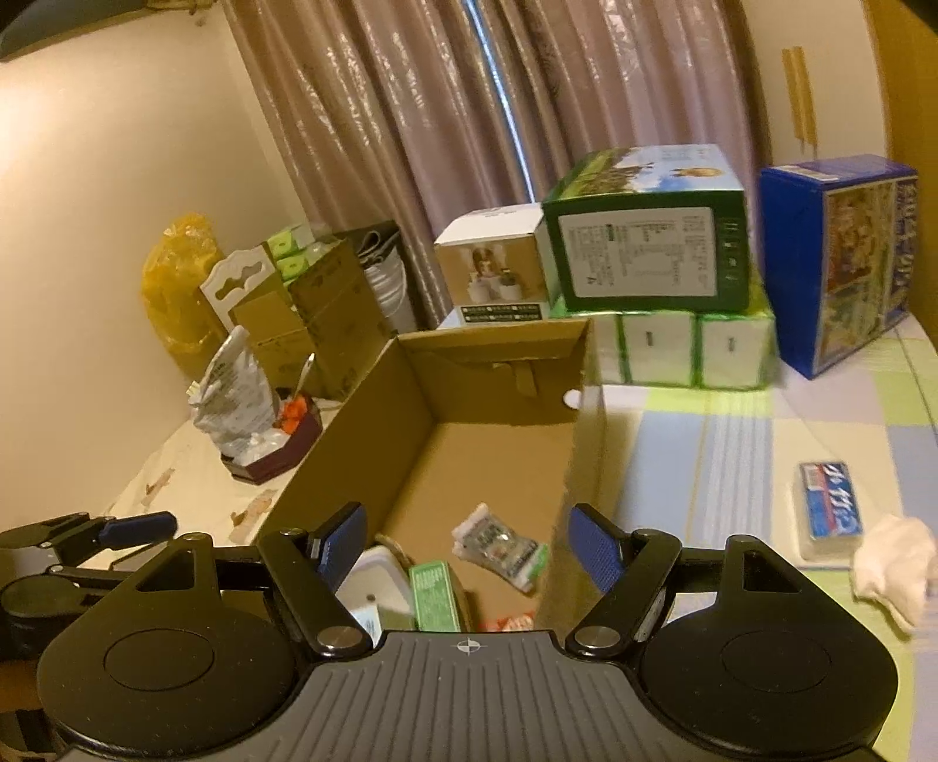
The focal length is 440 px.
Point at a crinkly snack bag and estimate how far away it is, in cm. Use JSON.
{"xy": [502, 547], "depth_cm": 34.8}
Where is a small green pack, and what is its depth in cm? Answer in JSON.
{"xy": [434, 598], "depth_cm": 29.0}
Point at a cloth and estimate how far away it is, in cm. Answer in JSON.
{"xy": [732, 469], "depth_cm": 35.4}
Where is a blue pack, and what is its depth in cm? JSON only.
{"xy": [830, 504], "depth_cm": 25.4}
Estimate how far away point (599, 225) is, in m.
0.38
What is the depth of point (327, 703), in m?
0.04
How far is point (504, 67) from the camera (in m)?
1.05
